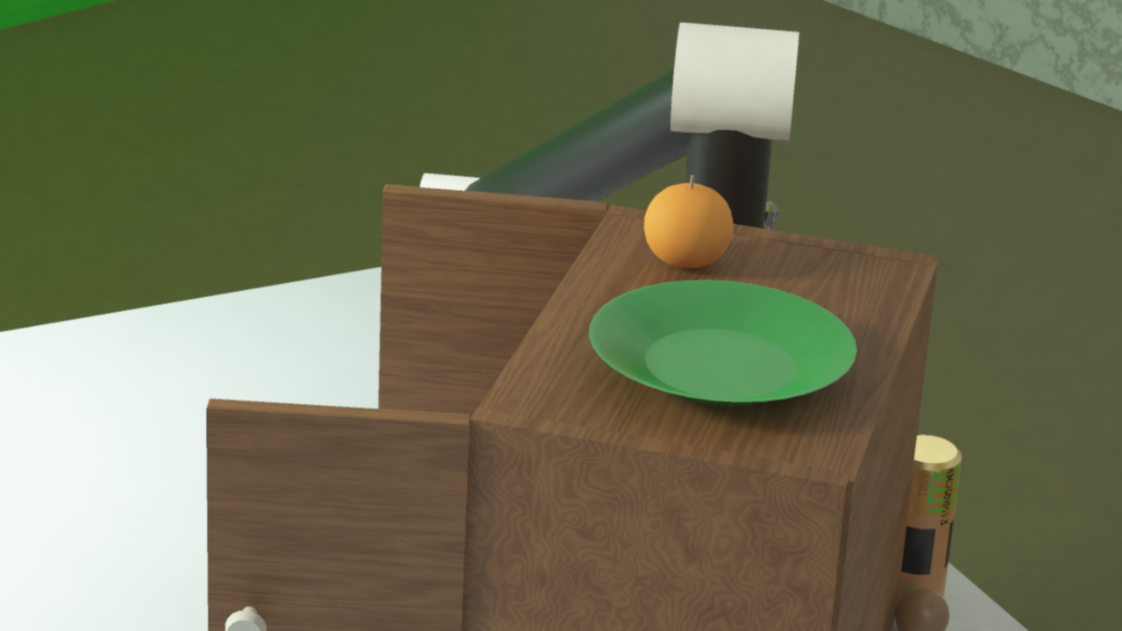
Operator: The plate seen at (722, 342) is how far from the camera?
Robot: roughly 1.97 metres
Operator: The ball seen at (922, 611) is how far from the camera?
Robot: roughly 2.20 metres
Operator: Pixel (170, 169) is how far from the camera?
Robot: roughly 4.76 metres
Operator: Pixel (697, 244) is how far from the camera?
Robot: roughly 2.05 metres
Operator: Pixel (552, 340) is how far from the camera?
Robot: roughly 1.97 metres
Operator: Pixel (1035, 569) is how far from the camera?
Robot: roughly 3.73 metres
